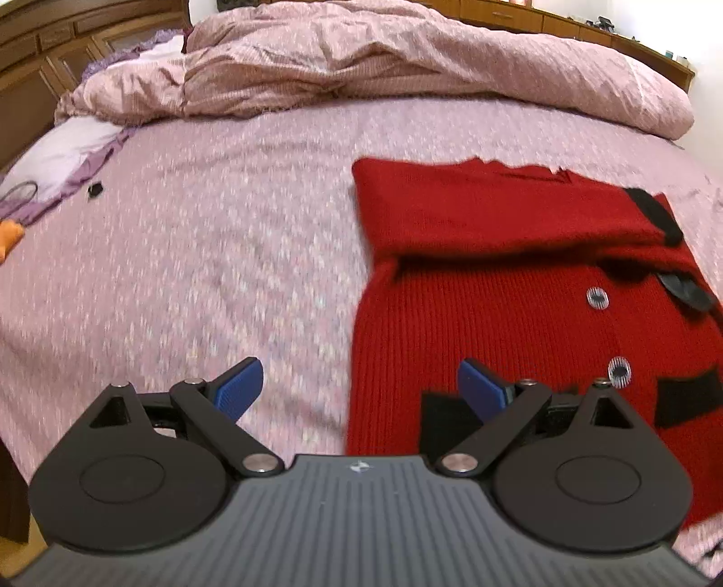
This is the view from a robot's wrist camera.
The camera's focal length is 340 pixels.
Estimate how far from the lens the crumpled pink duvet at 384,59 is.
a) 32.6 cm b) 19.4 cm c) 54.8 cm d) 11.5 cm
c) 54.8 cm
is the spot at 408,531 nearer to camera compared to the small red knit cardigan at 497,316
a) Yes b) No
a) Yes
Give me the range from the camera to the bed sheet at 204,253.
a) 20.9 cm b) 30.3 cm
b) 30.3 cm
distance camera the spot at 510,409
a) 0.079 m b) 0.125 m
a) 0.079 m
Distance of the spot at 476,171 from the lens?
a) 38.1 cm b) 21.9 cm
a) 38.1 cm
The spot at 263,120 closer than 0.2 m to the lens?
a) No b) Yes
a) No
